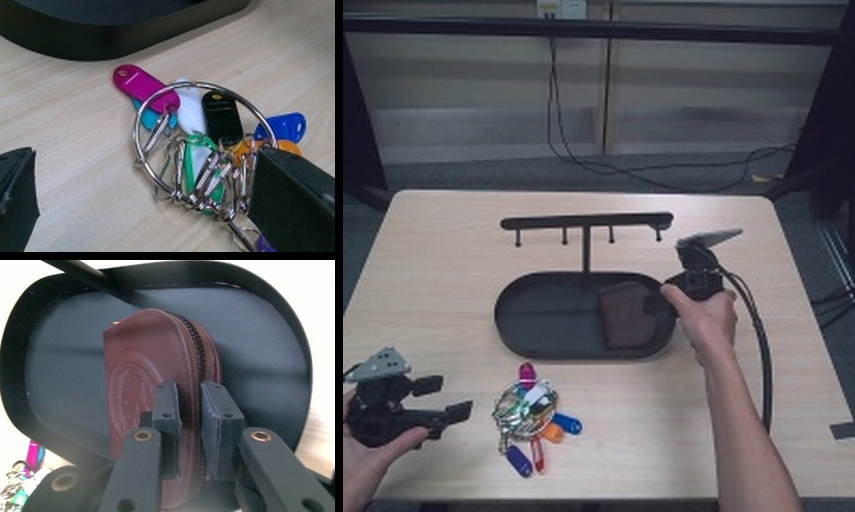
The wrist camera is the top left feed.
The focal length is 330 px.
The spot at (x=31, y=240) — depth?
Close to 13.5 cm.

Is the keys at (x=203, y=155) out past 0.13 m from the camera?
Yep

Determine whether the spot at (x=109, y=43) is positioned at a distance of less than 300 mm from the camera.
Yep

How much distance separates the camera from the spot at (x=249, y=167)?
20.5 cm.

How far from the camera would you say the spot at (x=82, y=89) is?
About 19.8 cm.

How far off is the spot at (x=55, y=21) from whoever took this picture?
I'd say 18.4 cm.

